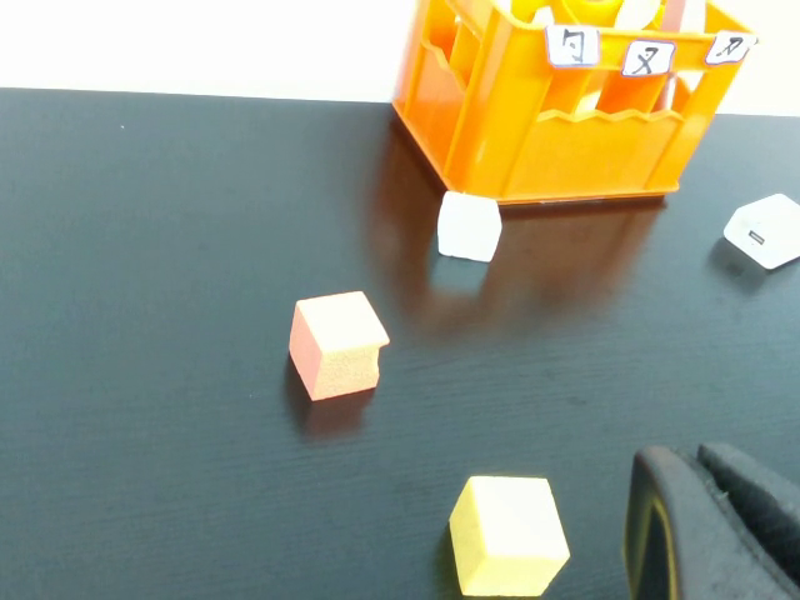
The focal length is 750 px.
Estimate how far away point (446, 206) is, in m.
0.50
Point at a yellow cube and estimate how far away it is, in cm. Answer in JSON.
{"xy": [509, 543], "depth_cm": 31.0}
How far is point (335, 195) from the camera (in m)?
0.53
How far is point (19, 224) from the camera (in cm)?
44.3
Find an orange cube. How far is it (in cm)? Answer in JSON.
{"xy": [338, 338], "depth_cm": 37.4}
